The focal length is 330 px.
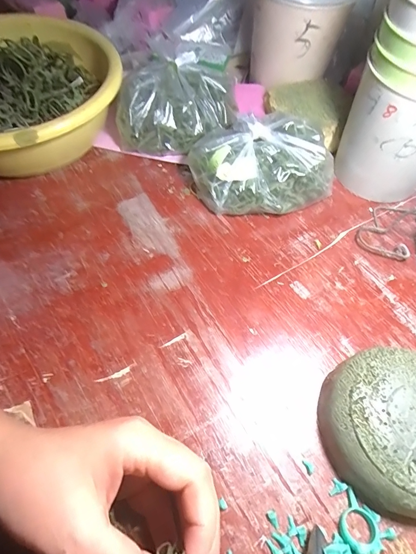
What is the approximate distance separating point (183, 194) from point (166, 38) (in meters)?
0.281

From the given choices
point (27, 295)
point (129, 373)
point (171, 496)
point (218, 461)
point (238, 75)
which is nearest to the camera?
point (171, 496)

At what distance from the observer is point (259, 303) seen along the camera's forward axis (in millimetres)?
300

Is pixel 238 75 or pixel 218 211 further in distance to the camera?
pixel 238 75

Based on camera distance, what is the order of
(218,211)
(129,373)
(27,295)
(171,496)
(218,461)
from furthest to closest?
(218,211), (27,295), (129,373), (218,461), (171,496)

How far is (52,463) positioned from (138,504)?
0.072 metres

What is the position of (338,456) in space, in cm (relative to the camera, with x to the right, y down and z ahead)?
(8.9, 12.3, 22.7)

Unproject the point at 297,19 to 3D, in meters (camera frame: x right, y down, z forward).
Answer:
(0.096, -0.276, 0.356)

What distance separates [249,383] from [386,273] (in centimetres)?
17.4

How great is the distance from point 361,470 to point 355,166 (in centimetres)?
28.5

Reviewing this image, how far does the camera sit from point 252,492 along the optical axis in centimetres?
22.6

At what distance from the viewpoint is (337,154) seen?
38.6 cm

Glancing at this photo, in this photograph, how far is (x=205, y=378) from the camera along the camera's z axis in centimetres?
26.5

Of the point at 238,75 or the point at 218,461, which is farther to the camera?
the point at 238,75

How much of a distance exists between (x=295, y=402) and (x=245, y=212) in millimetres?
186

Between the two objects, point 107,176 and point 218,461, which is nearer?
point 218,461

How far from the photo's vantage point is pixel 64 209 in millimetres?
346

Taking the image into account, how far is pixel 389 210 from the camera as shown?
36.4cm

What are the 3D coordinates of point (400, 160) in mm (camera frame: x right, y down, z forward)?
(181, -110, 314)

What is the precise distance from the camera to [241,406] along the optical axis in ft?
0.841

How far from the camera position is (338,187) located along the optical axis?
0.381 metres

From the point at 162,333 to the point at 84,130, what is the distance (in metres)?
0.216

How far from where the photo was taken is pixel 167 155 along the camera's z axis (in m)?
0.382
